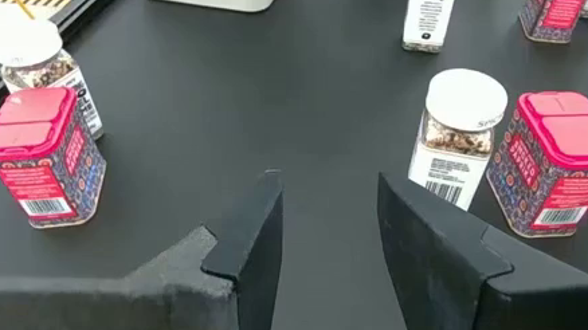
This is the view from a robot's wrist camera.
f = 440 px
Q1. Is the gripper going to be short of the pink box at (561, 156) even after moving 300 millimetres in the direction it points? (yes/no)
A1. No.

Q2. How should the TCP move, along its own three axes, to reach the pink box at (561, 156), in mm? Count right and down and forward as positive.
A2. +151, +51, +137

